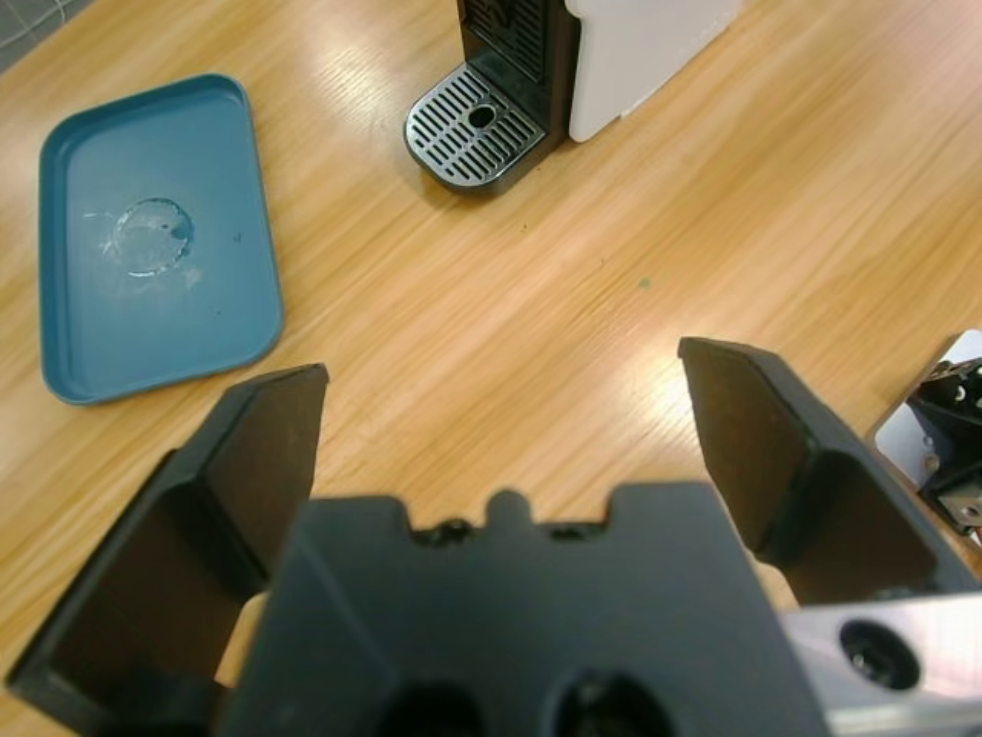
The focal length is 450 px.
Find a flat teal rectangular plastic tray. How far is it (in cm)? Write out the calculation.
Location: (154, 240)
Opposite edges: (41, 256), (266, 219)
Span in pixels = √((266 − 41)² + (256 − 219)²) = 228 px
Actual span ≈ 17.0 cm
Depth = focal length × actual span / span in pixels = 450 × 17.0 / 228 = 33.6 cm
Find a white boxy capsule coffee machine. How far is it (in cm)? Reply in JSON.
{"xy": [637, 46], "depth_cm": 28.0}
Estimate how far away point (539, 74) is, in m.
0.274
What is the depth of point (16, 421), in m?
0.311
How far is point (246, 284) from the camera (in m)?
0.322
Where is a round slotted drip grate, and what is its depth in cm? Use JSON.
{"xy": [477, 122], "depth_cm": 31.2}
